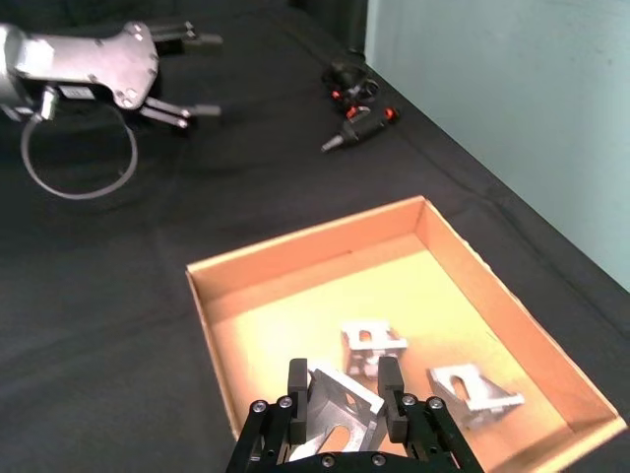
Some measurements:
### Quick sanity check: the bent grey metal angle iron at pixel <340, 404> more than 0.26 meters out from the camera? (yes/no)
No

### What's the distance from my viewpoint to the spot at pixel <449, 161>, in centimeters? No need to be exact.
~43 centimeters

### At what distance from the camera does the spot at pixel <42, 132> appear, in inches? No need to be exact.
~17 inches

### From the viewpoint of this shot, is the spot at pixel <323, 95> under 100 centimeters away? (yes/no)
Yes

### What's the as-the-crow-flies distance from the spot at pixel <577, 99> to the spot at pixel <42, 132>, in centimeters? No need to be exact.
~72 centimeters

